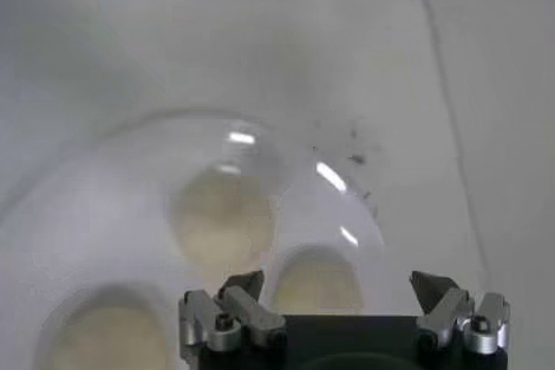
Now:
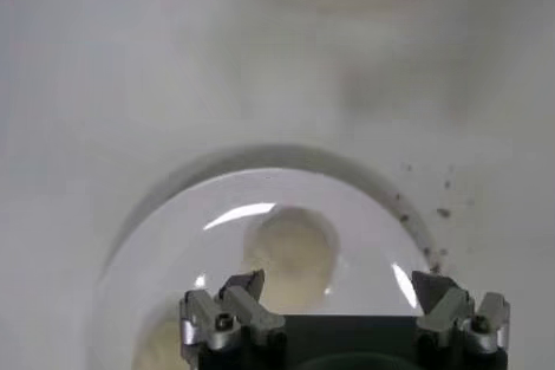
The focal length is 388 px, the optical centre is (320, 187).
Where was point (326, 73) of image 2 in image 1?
[233, 38]
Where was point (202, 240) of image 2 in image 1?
[119, 203]
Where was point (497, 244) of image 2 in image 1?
[408, 184]
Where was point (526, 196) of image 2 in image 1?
[422, 142]
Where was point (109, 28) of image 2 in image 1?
out of view
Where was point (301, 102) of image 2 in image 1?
[212, 63]
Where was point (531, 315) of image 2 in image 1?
[448, 244]
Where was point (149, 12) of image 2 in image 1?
out of view
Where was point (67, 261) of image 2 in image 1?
out of view
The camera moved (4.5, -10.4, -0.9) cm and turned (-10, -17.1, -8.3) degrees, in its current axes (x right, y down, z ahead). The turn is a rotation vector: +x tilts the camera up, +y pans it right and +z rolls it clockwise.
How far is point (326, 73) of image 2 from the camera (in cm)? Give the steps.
Same point in image 1: (233, 38)
Lens distortion: small
Without the rotation = (233, 38) rotated by (10, 17.1, 8.3) degrees = (377, -47)
Disparity in y = -47 − 73 = -120 px
Pixels from centre = -47 − 187 = -234 px
Depth = (focal length × move down − pixels from centre × move ahead) ÷ disparity = (388 × (-10.4) − (-234) × (-0.9)) ÷ (-120) = (-4035.2 − 210.6) ÷ (-120) = -4245.8 ÷ (-120) = 35.4 cm
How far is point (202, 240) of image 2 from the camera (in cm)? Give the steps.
Same point in image 1: (119, 203)
Lens distortion: small
Without the rotation = (119, 203) rotated by (10, 17.1, 8.3) degrees = (252, 118)
Disparity in y = 118 − 240 = -122 px
Pixels from centre = 118 − 187 = -69 px
Depth = (focal length × move down − pixels from centre × move ahead) ÷ disparity = (388 × (-10.4) − (-69) × (-0.9)) ÷ (-122) = (-4035.2 − 62.1) ÷ (-122) = -4097.3 ÷ (-122) = 33.6 cm
